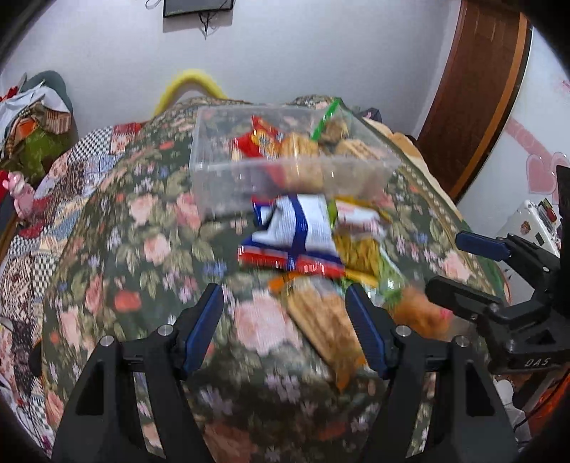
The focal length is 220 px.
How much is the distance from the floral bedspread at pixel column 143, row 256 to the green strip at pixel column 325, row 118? 29.8 centimeters
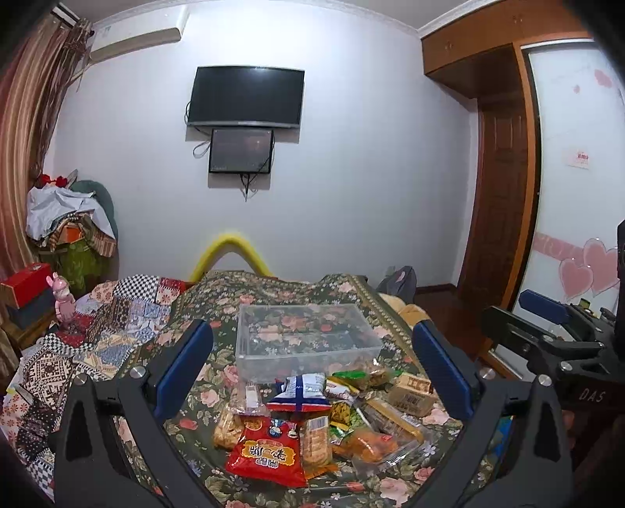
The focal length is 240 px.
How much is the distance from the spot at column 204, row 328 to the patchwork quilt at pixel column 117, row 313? 100.8 centimeters
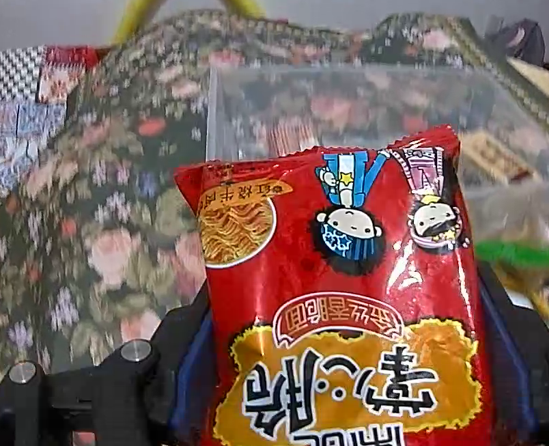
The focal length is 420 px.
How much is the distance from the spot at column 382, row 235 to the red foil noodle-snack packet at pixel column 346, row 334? 2.7 centimeters
